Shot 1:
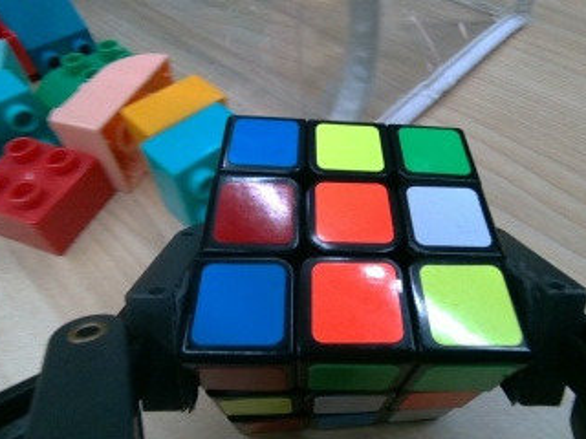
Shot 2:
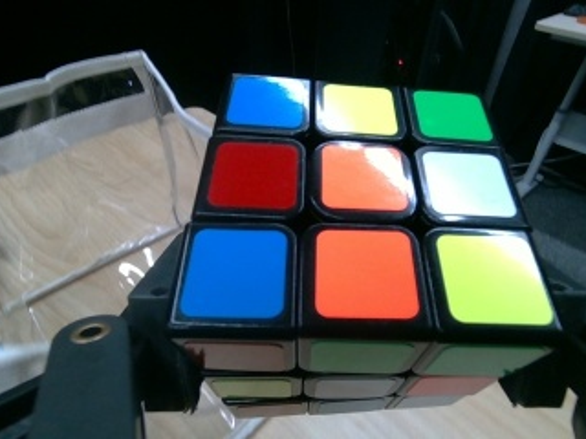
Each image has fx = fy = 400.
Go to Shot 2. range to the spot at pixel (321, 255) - 68 millimetres
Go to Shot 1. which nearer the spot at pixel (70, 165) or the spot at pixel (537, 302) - the spot at pixel (537, 302)
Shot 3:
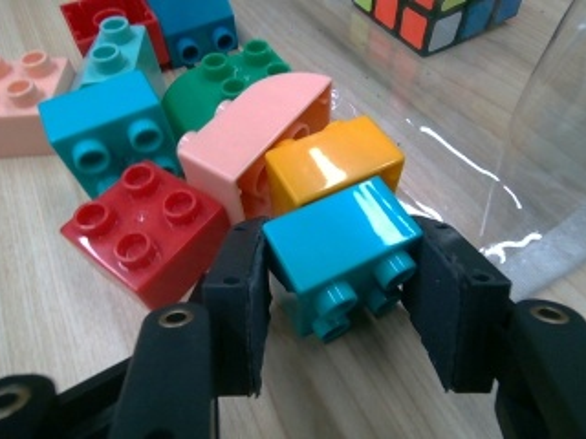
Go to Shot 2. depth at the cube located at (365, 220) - 72 millimetres
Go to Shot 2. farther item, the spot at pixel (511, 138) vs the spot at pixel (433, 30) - the spot at pixel (511, 138)
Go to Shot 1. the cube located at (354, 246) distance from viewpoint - 71 millimetres
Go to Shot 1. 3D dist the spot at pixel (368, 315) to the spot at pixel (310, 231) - 19 millimetres
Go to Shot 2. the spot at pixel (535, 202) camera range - 1752 millimetres
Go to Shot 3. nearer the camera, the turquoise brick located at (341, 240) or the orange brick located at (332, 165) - the turquoise brick
